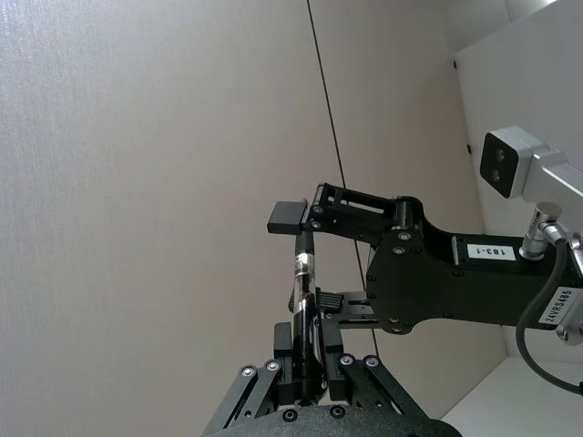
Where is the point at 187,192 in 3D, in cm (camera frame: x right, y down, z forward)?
(-10.6, -2.1, 36.0)

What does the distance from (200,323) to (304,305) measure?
8.45 inches

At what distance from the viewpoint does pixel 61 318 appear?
280 millimetres

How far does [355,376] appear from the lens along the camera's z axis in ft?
0.45

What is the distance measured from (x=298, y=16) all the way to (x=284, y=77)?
10.4 centimetres

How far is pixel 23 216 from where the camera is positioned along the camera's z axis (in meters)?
0.27

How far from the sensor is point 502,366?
72.7 centimetres

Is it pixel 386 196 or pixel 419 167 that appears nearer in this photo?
pixel 386 196

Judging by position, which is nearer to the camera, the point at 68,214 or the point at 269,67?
the point at 68,214

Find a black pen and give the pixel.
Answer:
(302, 301)

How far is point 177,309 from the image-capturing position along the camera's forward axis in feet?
1.11

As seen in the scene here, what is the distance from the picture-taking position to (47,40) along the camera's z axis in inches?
11.74

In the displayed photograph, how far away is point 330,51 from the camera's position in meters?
0.53

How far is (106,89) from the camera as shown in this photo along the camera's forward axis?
0.32 meters

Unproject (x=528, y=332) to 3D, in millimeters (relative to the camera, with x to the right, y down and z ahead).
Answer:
(489, 248, 736)

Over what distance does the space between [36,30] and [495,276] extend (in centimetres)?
37.9

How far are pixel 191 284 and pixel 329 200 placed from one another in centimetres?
22.3

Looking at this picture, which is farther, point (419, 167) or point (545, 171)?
point (419, 167)
